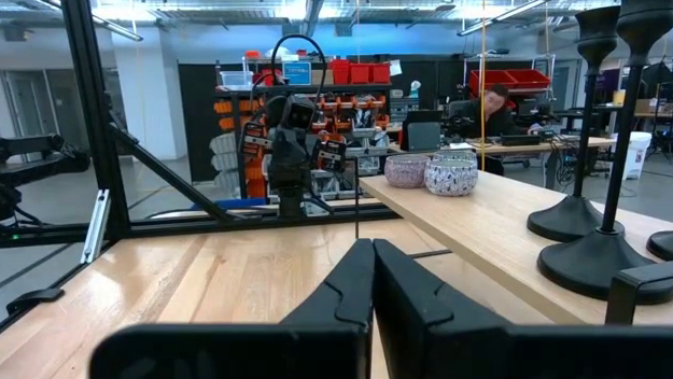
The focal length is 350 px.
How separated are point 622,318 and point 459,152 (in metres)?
0.369

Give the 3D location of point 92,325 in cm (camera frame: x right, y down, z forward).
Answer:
(-30.6, 17.1, 42.9)

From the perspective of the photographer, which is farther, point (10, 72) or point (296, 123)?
point (10, 72)

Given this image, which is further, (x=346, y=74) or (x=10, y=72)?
(x=10, y=72)

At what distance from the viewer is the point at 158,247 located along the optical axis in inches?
26.59

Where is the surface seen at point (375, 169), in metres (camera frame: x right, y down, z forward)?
(0.265, -0.135, 2.385)

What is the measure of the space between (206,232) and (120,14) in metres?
5.235

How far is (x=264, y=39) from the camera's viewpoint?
4.936 meters

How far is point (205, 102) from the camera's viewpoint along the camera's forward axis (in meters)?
3.829

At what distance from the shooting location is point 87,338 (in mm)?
403

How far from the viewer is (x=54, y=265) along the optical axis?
2.036ft

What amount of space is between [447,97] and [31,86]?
5.586 metres

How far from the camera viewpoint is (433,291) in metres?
0.070

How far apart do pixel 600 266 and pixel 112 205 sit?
795 mm

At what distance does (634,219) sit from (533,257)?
5.71 inches

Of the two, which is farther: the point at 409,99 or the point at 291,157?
the point at 409,99

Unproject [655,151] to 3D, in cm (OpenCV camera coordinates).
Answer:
(446.9, -53.5, 484.7)

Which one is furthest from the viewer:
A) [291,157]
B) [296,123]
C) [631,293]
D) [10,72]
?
[10,72]

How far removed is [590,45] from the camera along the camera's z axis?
10.02 inches

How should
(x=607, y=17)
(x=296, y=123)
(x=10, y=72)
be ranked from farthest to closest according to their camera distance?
1. (x=10, y=72)
2. (x=296, y=123)
3. (x=607, y=17)

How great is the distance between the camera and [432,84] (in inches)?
191.79

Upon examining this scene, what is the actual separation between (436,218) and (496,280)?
109 mm

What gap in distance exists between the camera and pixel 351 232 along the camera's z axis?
72.4cm
